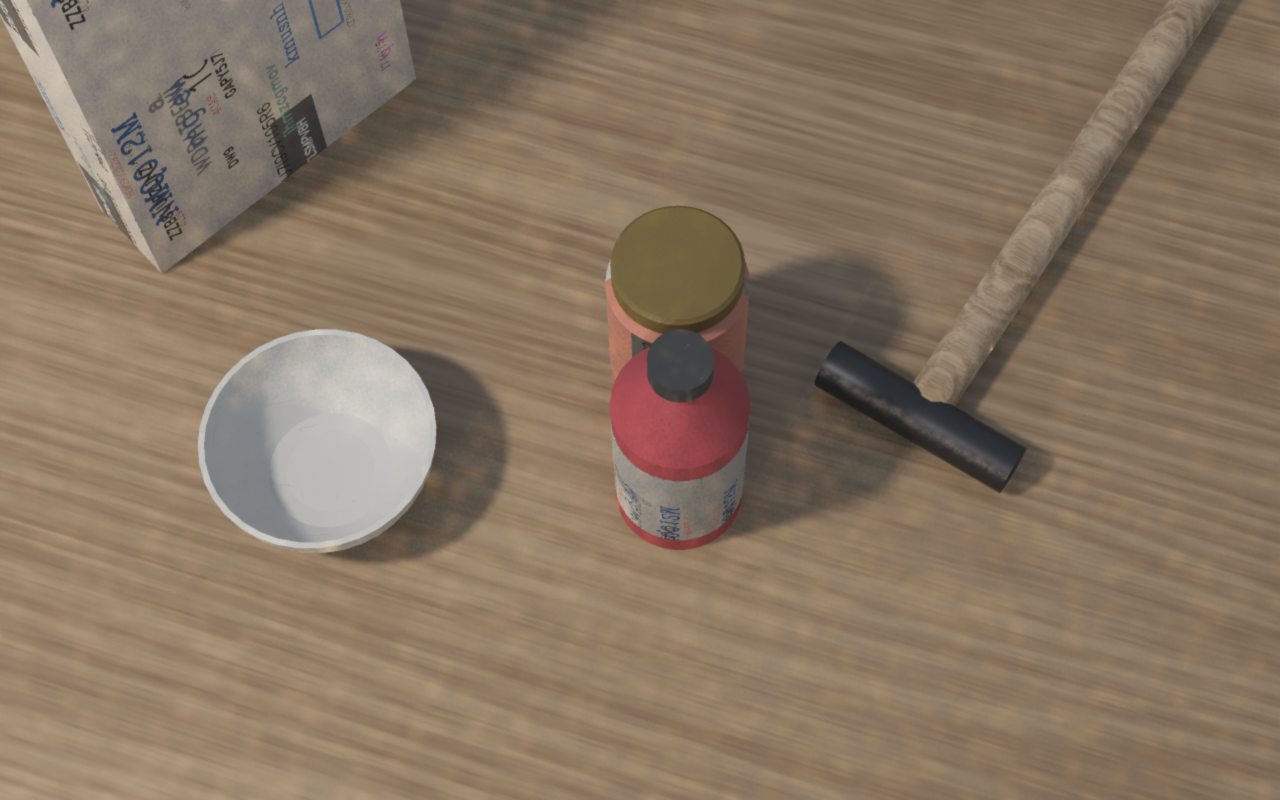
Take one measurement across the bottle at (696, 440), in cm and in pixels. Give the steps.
Real size ≈ 6.2 cm
Endpoints: (612, 440), (747, 440)
Apparent size = 747 - 612 = 135 px
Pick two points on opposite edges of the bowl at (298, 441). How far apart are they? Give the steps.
Real size ≈ 11.7 cm
Endpoints: (198, 441), (434, 441)
Apparent size = 434 - 198 = 236 px
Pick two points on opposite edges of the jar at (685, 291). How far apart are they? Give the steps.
Real size ≈ 6.9 cm
Endpoints: (606, 295), (748, 288)
Apparent size = √((748 - 606)² + (295 - 288)²) = 142 px
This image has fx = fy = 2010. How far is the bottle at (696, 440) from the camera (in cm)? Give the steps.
Depth = focal length × real size / apparent size = 2010 × 6.2 / 135 = 92.3 cm
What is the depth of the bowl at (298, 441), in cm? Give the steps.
Depth = focal length × real size / apparent size = 2010 × 11.7 / 236 = 99.6 cm
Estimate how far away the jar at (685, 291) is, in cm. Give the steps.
Depth = focal length × real size / apparent size = 2010 × 6.9 / 142 = 97.7 cm
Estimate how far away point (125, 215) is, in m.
1.05
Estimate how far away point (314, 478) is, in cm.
103.4
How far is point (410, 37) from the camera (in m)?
1.15
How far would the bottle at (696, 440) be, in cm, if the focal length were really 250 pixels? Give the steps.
Depth = focal length × real size / apparent size = 250 × 6.2 / 135 = 11.5 cm
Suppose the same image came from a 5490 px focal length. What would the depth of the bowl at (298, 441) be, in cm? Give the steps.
Depth = focal length × real size / apparent size = 5490 × 11.7 / 236 = 272.2 cm
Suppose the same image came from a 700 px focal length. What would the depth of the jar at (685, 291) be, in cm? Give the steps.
Depth = focal length × real size / apparent size = 700 × 6.9 / 142 = 34.0 cm
